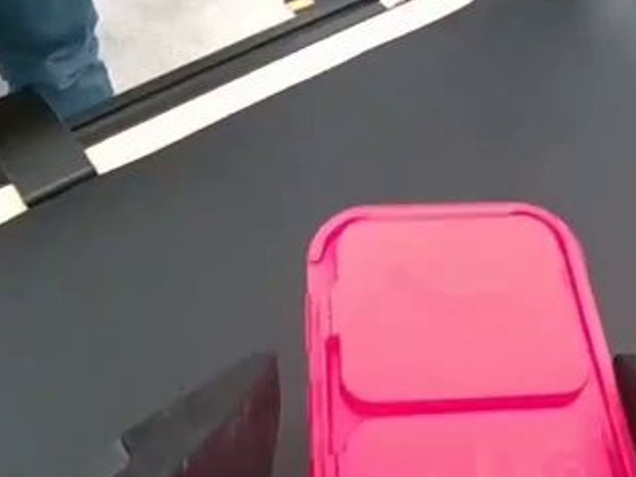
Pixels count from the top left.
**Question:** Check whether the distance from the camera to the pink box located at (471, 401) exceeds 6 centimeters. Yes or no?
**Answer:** yes

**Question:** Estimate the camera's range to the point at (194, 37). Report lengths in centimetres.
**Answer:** About 159.1 centimeters.

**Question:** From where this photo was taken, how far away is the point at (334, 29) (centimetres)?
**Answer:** Maybe 28.3 centimeters.

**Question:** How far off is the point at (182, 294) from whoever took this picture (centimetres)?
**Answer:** Around 20.3 centimeters.

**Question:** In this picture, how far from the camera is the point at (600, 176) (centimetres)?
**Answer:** Somewhere near 22.6 centimeters.

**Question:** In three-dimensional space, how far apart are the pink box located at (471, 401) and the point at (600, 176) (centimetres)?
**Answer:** It's about 16.4 centimeters.

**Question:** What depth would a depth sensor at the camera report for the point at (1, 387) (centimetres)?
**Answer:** It's roughly 18.6 centimeters from the lens.

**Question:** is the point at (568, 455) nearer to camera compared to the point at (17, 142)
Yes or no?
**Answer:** yes

